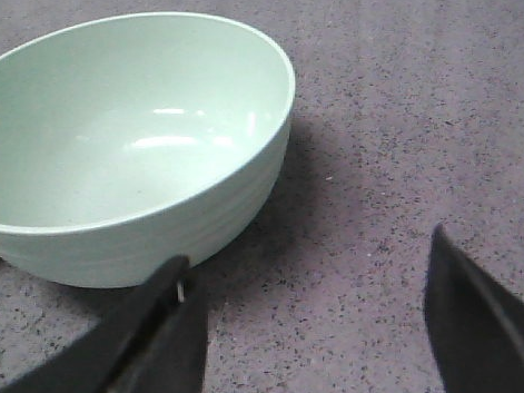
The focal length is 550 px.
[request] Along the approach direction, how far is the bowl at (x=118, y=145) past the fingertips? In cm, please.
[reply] Close to 26 cm.
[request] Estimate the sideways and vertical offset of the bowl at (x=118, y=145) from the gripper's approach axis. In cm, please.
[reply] Move the gripper 13 cm to the left and 7 cm down.
